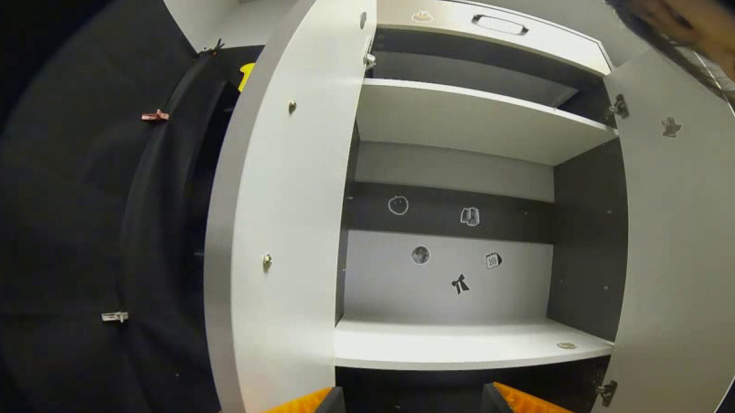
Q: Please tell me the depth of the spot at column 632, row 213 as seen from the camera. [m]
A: 0.353
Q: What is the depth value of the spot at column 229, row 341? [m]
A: 0.109
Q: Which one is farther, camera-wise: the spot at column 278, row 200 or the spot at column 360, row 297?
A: spot at column 360, row 297
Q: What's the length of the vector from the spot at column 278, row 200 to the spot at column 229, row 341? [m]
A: 0.092
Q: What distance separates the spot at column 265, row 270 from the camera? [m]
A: 0.152
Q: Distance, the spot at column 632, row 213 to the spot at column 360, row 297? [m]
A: 0.599
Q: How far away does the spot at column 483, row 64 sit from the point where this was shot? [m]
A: 0.562
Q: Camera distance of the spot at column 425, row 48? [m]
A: 0.543
